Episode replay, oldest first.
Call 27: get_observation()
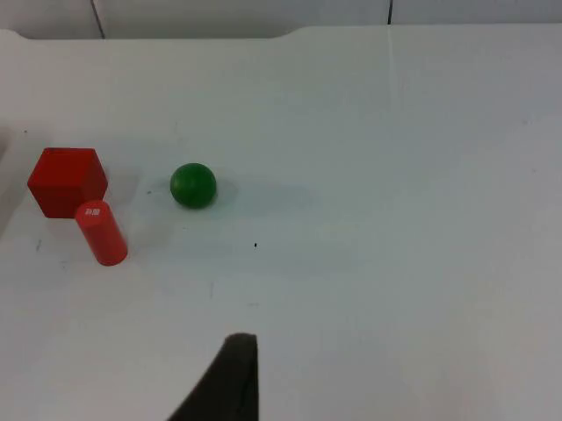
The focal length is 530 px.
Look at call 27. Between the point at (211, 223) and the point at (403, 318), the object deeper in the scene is the point at (211, 223).
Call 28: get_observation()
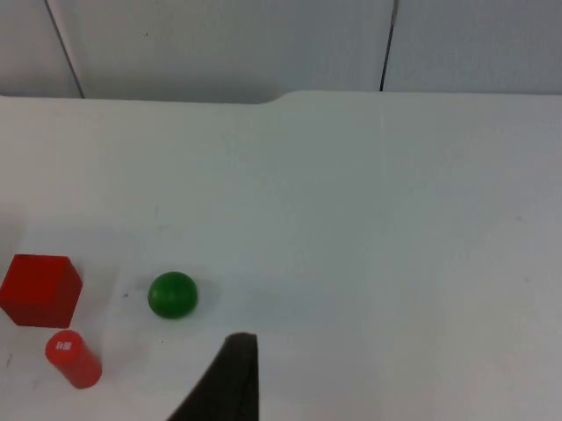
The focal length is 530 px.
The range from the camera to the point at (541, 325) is 19.5 inches.
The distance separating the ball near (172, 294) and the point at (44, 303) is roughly 4.2 inches.
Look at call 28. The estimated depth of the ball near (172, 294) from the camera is 18.9 inches.
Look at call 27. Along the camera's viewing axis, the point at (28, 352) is 17.1 inches out.
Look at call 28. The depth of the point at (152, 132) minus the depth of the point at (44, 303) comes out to 7.8 inches.
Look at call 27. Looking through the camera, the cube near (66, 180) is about 19.3 inches away.
